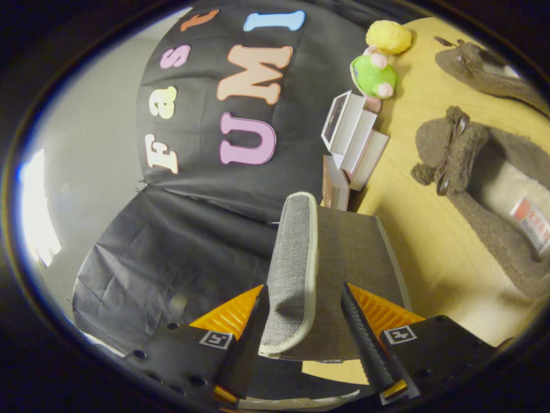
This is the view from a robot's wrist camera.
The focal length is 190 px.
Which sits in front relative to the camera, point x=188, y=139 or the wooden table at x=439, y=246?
wooden table at x=439, y=246
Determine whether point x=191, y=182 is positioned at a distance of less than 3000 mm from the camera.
Yes
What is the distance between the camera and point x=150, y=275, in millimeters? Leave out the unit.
737
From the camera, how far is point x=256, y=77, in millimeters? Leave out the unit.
644
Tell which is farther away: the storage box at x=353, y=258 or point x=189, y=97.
point x=189, y=97
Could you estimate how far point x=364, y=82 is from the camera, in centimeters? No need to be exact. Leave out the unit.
31
